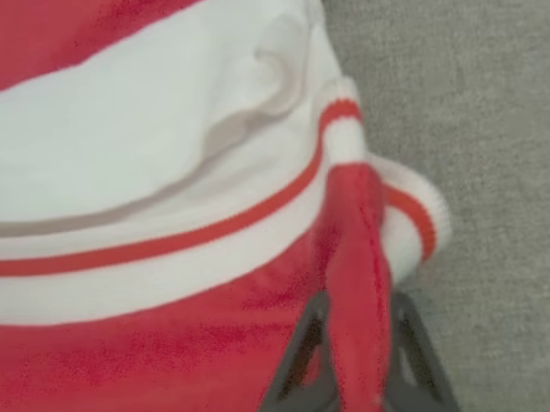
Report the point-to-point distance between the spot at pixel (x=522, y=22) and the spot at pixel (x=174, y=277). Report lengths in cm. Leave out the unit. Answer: 11.3
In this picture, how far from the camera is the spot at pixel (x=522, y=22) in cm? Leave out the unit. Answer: 16.2
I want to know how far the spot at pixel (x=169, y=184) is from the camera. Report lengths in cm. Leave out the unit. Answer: 13.6
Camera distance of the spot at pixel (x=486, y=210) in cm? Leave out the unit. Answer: 13.7
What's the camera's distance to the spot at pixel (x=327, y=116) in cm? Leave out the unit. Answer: 12.8
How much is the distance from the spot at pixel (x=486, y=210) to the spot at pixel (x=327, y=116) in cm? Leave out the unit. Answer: 4.4
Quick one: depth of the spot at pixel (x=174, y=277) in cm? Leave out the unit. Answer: 13.7
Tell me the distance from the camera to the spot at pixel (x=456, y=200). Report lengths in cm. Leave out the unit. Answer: 14.1
